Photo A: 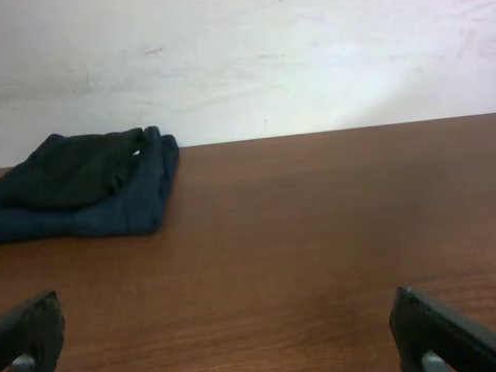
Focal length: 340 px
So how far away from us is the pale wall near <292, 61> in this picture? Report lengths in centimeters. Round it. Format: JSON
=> {"value_cm": 58}
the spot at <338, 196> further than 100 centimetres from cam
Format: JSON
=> {"value": false}
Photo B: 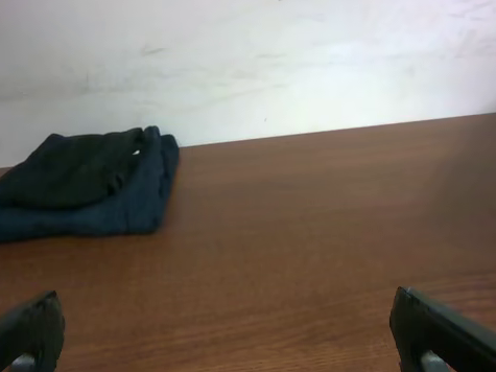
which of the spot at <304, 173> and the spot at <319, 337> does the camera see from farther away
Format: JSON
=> {"value": "spot at <304, 173>"}
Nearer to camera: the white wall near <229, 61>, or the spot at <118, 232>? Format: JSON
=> {"value": "spot at <118, 232>"}
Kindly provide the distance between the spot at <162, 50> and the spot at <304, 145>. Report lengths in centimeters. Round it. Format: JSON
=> {"value_cm": 28}
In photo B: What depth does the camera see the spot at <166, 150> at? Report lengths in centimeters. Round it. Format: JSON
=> {"value_cm": 55}
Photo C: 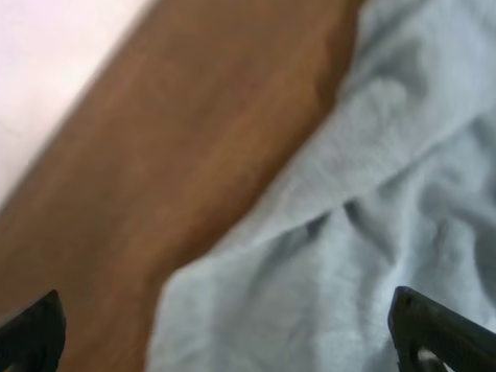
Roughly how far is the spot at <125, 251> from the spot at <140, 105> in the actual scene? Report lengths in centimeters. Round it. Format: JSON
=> {"value_cm": 8}
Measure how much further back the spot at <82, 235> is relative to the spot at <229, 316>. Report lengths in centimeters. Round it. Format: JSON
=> {"value_cm": 3}
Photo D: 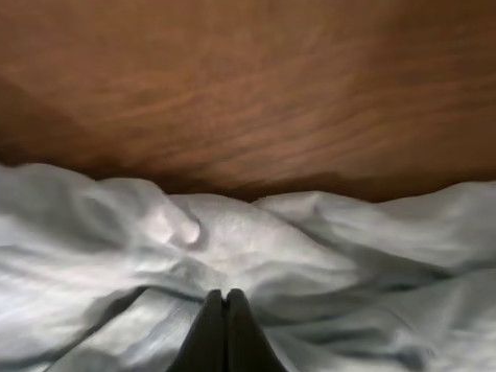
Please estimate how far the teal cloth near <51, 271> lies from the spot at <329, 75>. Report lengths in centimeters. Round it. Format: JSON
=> {"value_cm": 13}
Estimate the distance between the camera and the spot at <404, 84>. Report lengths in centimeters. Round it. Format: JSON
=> {"value_cm": 15}
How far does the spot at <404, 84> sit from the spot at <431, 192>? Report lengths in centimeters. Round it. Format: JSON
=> {"value_cm": 5}
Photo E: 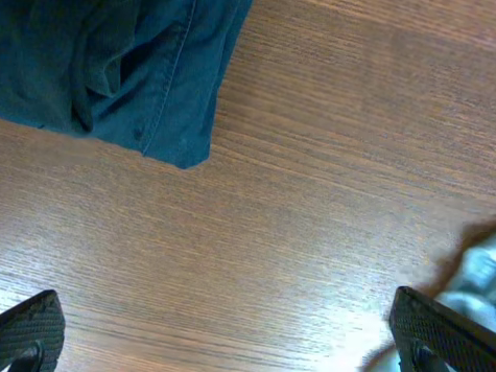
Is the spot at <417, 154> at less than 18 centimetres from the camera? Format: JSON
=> {"value": false}
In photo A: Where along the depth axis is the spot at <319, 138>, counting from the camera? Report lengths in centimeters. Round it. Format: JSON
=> {"value_cm": 62}
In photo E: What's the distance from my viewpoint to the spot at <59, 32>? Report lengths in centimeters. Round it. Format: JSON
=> {"value_cm": 14}
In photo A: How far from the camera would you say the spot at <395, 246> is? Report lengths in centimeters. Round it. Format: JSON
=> {"value_cm": 37}
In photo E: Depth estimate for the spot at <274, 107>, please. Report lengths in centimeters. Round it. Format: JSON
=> {"value_cm": 22}
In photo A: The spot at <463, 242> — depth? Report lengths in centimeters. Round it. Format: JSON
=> {"value_cm": 37}
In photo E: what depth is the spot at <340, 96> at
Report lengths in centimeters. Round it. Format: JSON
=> {"value_cm": 22}
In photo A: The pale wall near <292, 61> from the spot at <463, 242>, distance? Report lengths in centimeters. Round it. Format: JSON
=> {"value_cm": 38}
